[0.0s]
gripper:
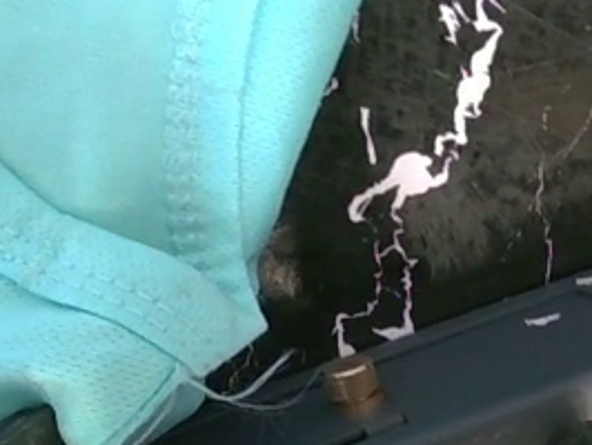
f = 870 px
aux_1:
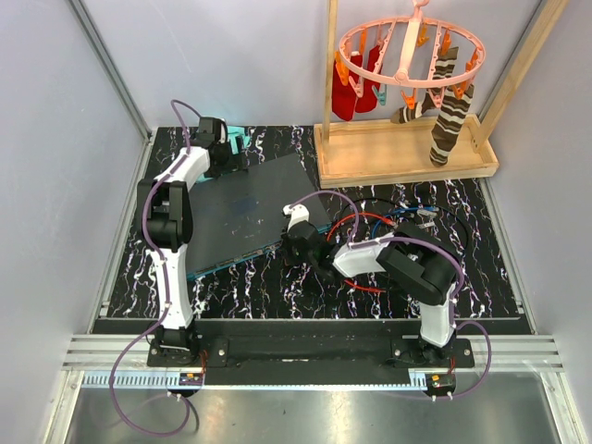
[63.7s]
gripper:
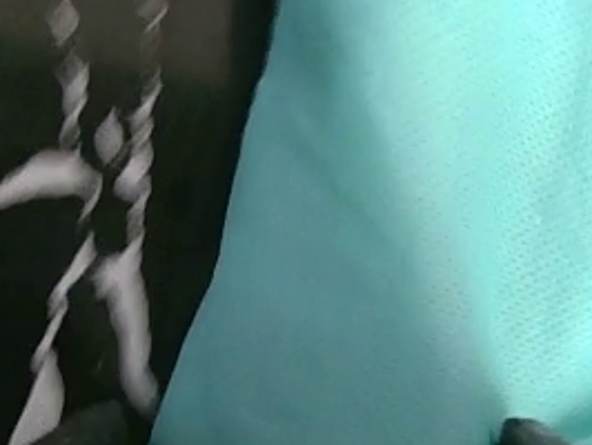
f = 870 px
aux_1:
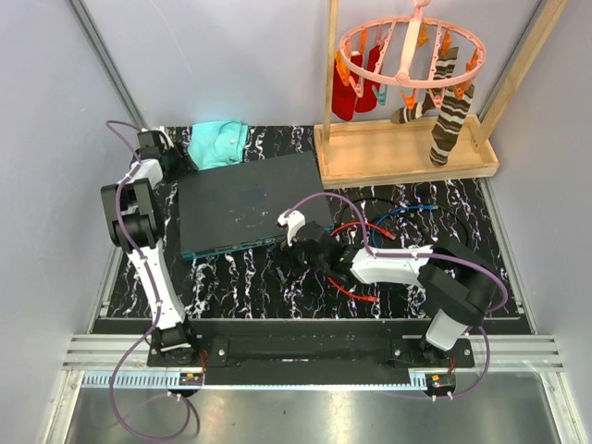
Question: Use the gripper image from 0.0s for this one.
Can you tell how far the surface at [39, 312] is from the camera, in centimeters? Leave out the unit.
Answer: 14.2

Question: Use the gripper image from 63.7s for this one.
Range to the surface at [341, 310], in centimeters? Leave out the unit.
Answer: 13.4

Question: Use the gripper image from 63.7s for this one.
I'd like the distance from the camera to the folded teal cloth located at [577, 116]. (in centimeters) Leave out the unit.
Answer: 13.9

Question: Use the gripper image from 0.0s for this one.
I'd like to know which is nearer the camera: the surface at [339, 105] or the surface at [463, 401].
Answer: surface at [463, 401]

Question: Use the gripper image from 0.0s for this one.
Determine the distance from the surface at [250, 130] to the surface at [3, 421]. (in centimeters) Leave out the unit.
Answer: 6.5

